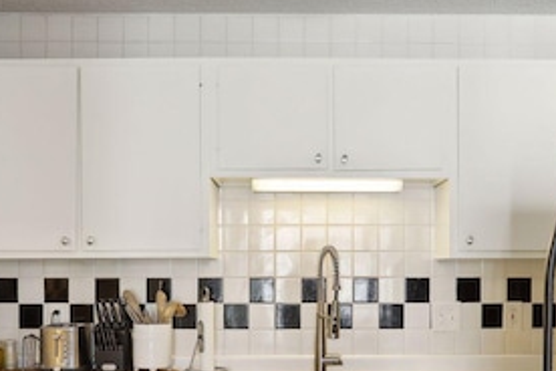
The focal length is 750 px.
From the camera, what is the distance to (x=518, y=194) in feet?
9.24

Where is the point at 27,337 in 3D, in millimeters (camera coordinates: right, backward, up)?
(-1001, -2950, -610)

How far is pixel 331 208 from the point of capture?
3.10 metres

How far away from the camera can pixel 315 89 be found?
9.34ft

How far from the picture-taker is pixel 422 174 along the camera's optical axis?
2831mm

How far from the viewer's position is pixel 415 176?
2832mm

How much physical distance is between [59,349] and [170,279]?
0.52 metres

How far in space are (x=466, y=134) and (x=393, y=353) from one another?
3.07ft

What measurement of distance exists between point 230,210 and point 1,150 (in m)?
0.91

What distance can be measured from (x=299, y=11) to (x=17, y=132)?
121 centimetres

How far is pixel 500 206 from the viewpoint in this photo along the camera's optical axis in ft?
9.24

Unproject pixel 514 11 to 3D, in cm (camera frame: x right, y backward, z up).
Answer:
(97, -312, 70)

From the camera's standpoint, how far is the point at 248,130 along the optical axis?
9.33 ft

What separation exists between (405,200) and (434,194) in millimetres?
119

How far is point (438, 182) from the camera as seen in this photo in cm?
301

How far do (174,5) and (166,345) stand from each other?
1.36 m

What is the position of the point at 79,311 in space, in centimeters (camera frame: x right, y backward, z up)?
(-82, -305, -52)

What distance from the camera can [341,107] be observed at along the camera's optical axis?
2.84 meters
